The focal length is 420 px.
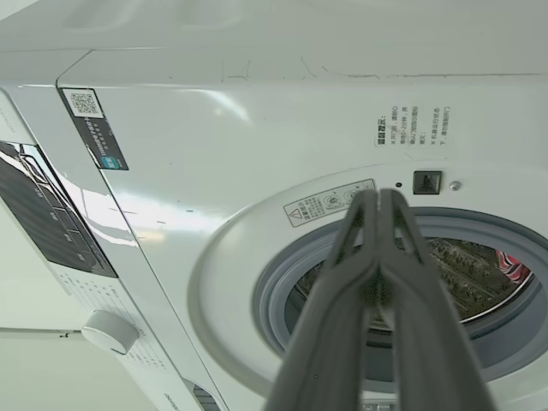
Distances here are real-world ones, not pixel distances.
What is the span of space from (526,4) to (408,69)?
0.608 ft

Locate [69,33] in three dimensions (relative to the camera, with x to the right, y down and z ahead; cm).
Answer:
(-15.7, -13.5, 36.1)

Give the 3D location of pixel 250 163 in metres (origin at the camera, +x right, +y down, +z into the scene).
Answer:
(-0.016, -0.031, 0.310)

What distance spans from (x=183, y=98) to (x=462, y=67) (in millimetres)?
180

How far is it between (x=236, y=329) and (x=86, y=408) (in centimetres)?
114.3

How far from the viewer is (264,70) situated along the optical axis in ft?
0.897

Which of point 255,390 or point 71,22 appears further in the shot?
point 255,390

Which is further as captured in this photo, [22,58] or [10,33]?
[10,33]

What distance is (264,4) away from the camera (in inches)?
15.22

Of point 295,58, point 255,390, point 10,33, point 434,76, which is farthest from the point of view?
point 255,390

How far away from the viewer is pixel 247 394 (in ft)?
1.897

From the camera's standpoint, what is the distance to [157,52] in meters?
0.315

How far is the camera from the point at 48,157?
0.346 metres

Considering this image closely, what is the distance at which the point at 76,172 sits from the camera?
0.352 meters

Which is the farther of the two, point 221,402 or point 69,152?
point 221,402

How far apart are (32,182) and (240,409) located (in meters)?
0.407

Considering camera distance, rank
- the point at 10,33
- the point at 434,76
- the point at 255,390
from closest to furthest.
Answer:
1. the point at 434,76
2. the point at 10,33
3. the point at 255,390

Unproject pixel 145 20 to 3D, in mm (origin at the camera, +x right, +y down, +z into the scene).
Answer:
(-104, -154, 371)

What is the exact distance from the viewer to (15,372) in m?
1.573

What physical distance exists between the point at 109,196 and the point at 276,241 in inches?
5.40

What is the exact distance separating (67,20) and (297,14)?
194 mm

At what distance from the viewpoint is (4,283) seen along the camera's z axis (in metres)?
1.544

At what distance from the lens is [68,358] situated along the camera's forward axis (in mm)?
1576
